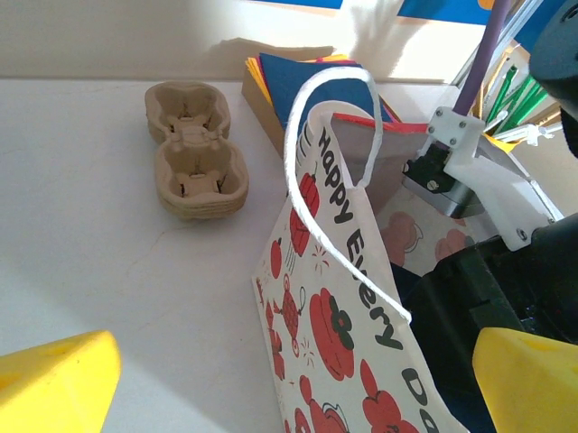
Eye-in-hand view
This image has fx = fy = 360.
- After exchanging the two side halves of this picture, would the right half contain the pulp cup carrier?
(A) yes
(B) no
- A
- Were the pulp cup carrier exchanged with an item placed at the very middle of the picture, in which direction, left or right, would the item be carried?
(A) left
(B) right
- A
